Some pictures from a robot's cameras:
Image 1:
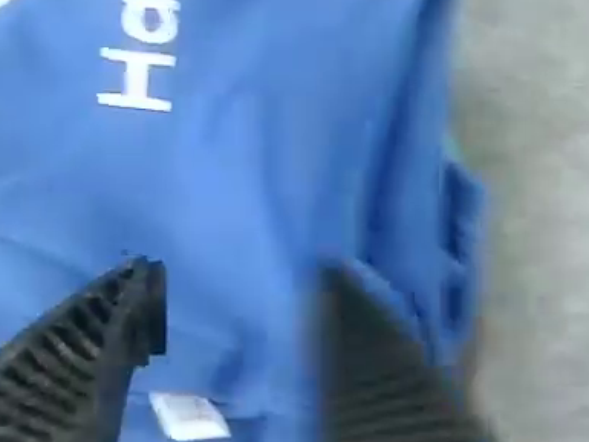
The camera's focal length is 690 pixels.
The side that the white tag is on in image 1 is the left.
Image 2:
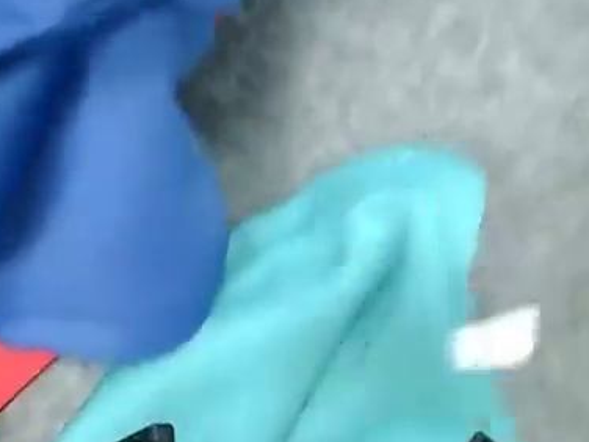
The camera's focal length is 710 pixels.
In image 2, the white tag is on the right.
